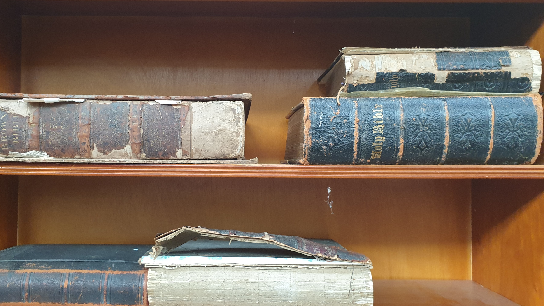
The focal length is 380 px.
distance from the dark blue leather book cover at <50, 277> to the antique leather-bound book at <255, 275> in millimeters? 278 millimeters
